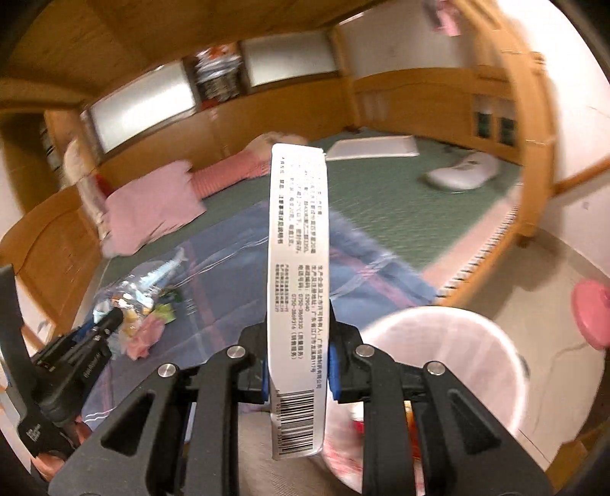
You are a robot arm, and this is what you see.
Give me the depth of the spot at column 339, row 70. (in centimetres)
143.9 centimetres or so.

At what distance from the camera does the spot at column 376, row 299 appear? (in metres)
The depth is 0.414 metres.

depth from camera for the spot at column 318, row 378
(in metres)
Approximately 0.085 metres.

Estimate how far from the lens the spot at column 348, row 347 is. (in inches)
Approximately 3.4 inches.

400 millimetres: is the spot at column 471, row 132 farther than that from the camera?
Yes

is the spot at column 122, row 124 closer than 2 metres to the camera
Yes

